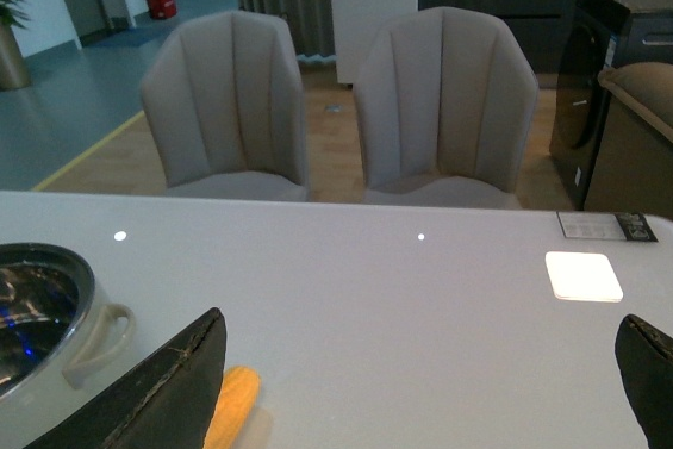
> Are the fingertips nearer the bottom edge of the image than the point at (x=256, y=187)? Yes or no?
Yes.
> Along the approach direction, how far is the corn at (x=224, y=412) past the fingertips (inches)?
8.1
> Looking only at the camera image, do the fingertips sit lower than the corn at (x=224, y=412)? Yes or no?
No.
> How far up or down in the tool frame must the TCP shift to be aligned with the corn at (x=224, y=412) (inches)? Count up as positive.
-11.4
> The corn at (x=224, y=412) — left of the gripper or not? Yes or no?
Yes.
